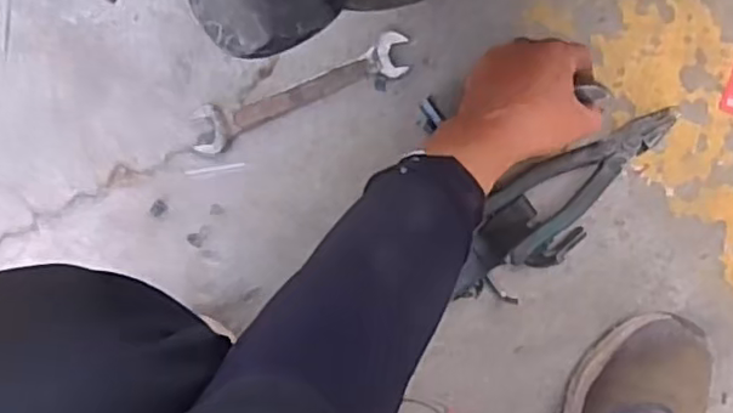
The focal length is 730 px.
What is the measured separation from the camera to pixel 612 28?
59.8 centimetres

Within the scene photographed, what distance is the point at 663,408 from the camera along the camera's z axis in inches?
23.29

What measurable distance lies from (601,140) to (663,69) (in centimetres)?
8.0

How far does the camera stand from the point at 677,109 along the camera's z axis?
609 millimetres

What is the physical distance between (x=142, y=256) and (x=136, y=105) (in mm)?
130

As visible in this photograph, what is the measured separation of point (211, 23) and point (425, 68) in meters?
0.229

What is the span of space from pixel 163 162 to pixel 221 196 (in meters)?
0.057

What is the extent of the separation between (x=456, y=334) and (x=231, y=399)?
389 mm

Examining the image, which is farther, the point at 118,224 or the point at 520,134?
the point at 118,224

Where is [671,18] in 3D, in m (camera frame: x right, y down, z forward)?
(0.254, -0.156, 0.603)

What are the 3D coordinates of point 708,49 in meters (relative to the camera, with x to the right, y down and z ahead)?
(0.284, -0.131, 0.604)

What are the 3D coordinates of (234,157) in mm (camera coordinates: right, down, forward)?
(-111, -42, 614)

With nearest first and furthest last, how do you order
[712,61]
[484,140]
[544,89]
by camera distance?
[484,140] < [544,89] < [712,61]

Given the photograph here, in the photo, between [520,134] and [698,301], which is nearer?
[520,134]

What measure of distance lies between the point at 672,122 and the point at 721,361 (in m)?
0.218

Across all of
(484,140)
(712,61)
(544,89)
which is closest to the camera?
(484,140)

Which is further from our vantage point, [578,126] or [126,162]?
[126,162]

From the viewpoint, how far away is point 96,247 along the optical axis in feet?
2.048

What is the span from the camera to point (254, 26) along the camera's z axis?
0.408 m

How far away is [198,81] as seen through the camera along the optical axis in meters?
0.606

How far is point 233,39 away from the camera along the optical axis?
425 mm

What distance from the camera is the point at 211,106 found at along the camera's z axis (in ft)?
1.973

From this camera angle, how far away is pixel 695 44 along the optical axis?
23.80 inches
